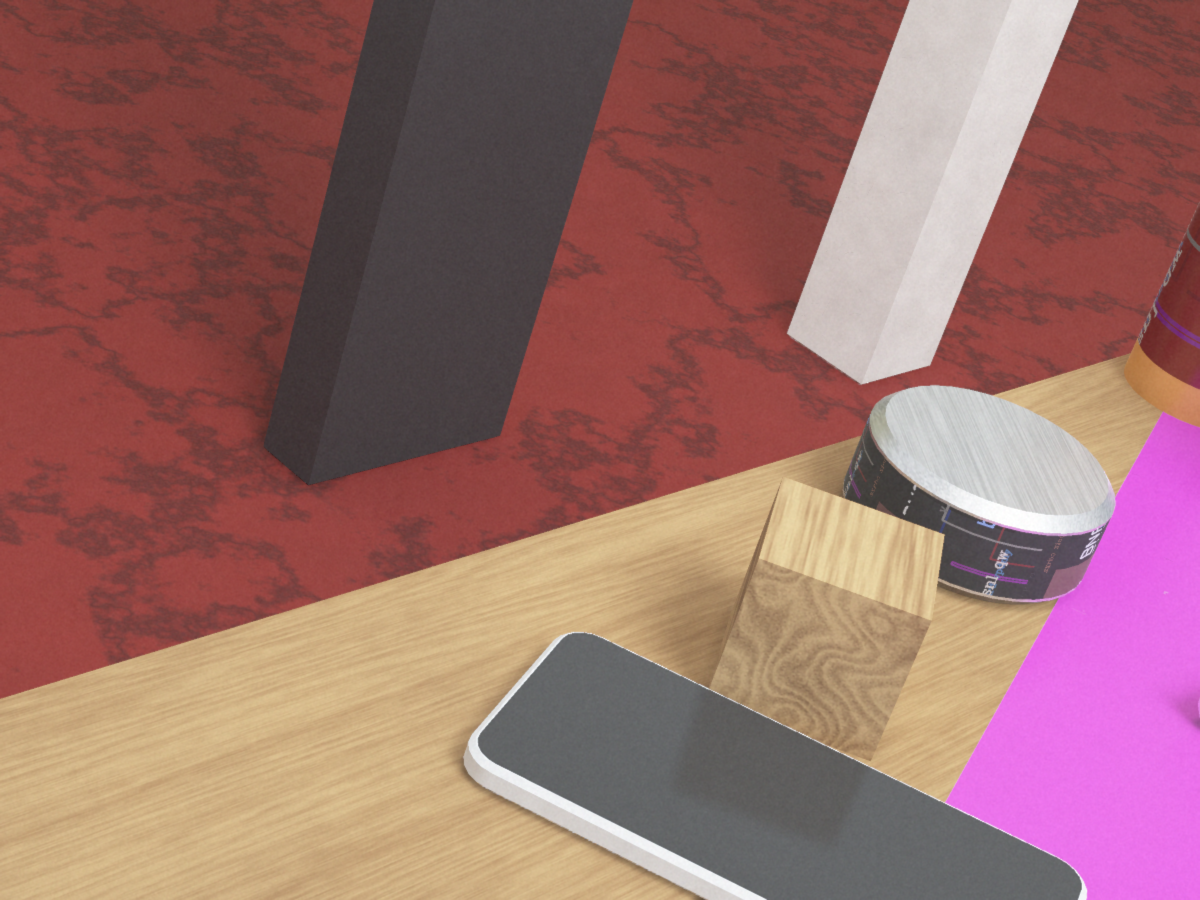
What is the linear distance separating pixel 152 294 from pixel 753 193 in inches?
36.39

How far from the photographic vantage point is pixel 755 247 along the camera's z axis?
2729 millimetres

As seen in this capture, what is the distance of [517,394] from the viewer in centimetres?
225.1

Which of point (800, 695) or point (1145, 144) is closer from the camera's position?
point (800, 695)

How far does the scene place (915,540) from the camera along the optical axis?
0.652m

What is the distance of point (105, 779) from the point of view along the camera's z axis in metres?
0.544

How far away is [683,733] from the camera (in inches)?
24.06

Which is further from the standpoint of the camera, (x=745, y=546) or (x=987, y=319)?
(x=987, y=319)

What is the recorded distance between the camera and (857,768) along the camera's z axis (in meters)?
0.620

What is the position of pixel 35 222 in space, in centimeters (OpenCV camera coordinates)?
(-56.0, -22.6, 227.2)

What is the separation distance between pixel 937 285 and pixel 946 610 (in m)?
1.794

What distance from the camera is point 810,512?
2.127 ft

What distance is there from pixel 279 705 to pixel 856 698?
159mm

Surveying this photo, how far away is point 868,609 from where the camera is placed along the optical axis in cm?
61.9

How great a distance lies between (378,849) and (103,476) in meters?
1.423

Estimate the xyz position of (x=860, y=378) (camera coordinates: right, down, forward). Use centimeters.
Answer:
(28.2, -7.7, 248.1)

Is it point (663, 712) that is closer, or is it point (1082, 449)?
point (663, 712)
